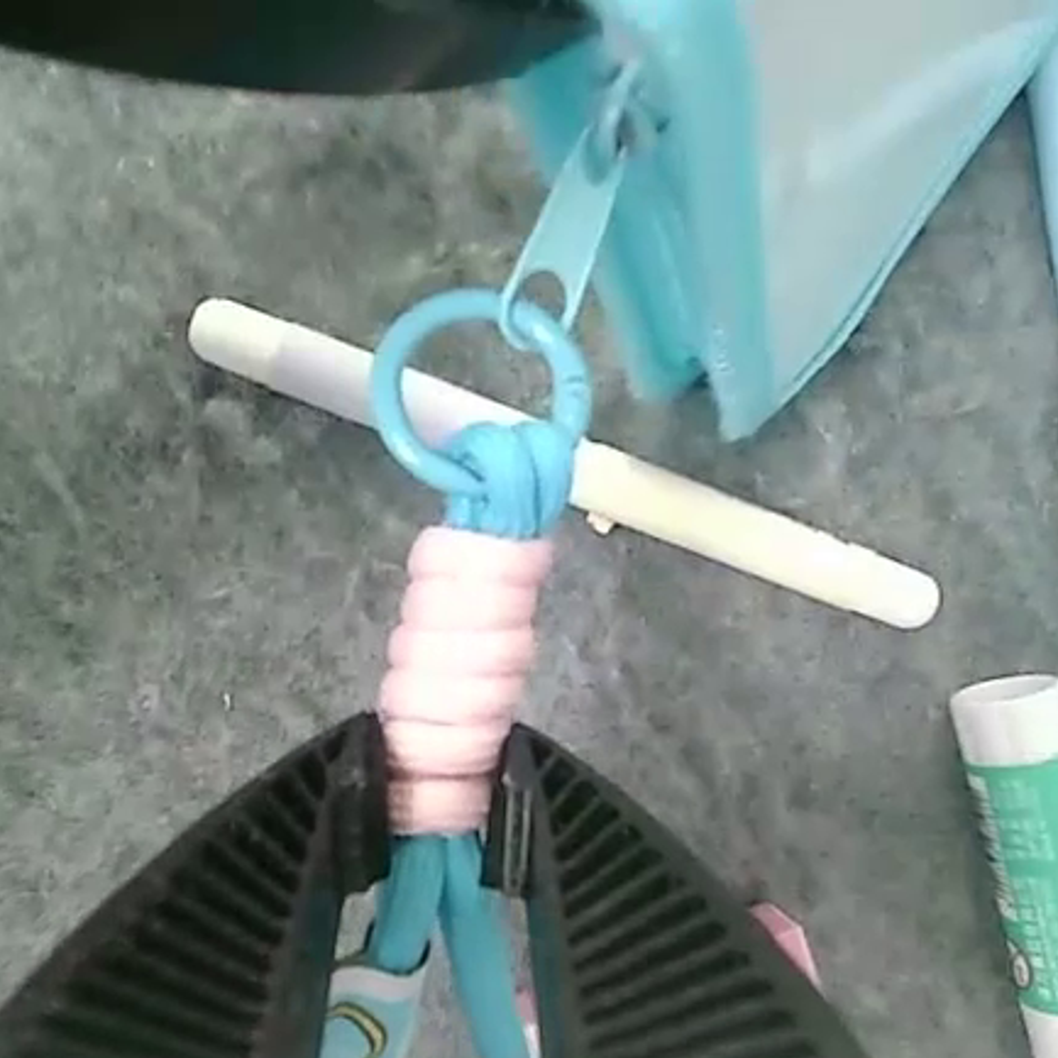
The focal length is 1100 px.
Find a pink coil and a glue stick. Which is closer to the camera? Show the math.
Pink coil: at (460, 646), depth ~ 12.9 cm
Glue stick: at (1015, 726), depth ~ 19.7 cm
Comparison: 12.9 < 19.7
Closer: pink coil
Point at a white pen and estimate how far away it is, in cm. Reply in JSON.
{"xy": [304, 365], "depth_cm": 18.9}
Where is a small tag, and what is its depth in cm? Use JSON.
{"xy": [370, 1025], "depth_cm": 13.7}
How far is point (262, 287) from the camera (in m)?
0.195
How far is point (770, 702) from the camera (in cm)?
20.9
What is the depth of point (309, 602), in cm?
19.6
